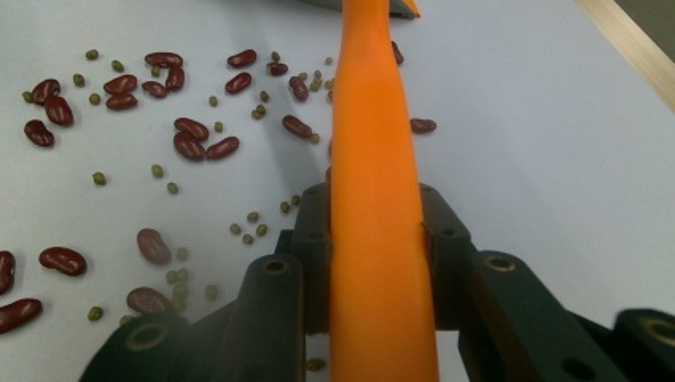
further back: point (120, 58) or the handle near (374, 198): Point (120, 58)
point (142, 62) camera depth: 171 mm
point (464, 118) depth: 198 mm
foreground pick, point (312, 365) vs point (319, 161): Point (312, 365)
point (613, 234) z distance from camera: 180 mm
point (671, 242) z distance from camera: 185 mm
